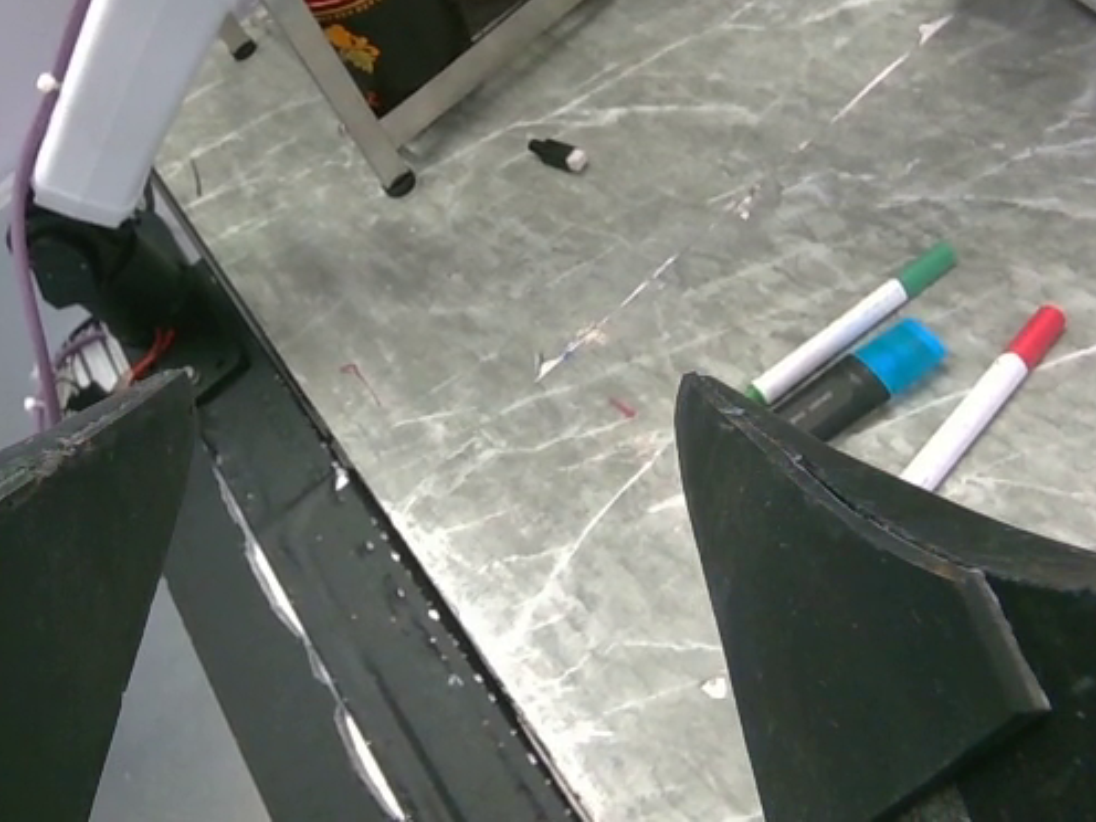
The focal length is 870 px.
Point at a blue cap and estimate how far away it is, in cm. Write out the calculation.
Location: (902, 356)
Opposite edges: (878, 377), (928, 330)
Size in the image = sqrt((928 - 878)**2 + (377 - 330)**2) = 69 px
Actual size ~ 3.2 cm
Depth = focal length * actual size / size in the image = 870 * 3.2 / 69 = 40.3 cm
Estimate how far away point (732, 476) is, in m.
0.118
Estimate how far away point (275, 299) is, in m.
0.585
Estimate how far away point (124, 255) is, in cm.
54.5
